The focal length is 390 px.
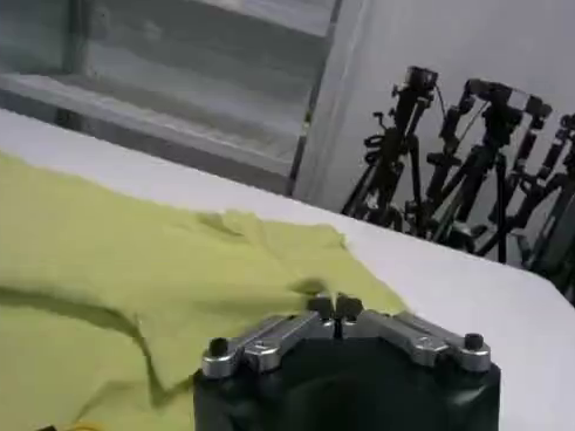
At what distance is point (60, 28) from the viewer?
4.551 ft

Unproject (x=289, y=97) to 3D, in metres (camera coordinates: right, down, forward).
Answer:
(0.011, -0.407, 1.358)

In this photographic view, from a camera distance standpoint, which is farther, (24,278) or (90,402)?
(24,278)

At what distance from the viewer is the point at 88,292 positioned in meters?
0.29

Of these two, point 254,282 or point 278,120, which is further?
point 278,120

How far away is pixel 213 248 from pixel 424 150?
1257 millimetres

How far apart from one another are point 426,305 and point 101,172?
0.43 meters

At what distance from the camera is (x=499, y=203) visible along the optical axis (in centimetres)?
115.2

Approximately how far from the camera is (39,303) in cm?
28.1

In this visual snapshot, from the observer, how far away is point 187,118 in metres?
1.25

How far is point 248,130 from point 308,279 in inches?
38.46

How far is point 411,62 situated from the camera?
1.42 metres

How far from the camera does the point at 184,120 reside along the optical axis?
4.018 feet

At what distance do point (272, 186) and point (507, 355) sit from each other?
108.5 centimetres

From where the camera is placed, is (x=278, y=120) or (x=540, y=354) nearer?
(x=540, y=354)

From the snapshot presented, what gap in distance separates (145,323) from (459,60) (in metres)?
1.49

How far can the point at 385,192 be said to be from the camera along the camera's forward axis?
1020 millimetres

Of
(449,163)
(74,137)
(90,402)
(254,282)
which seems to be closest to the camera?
(90,402)

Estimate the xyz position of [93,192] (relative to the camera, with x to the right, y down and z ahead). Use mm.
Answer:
(-215, -25, 453)

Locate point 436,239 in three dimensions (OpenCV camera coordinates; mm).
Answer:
(437, 71, 1101)

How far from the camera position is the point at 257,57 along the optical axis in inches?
52.93

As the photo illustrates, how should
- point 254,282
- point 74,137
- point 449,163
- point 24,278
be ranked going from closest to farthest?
point 24,278
point 254,282
point 74,137
point 449,163

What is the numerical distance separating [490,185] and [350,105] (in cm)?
61.0
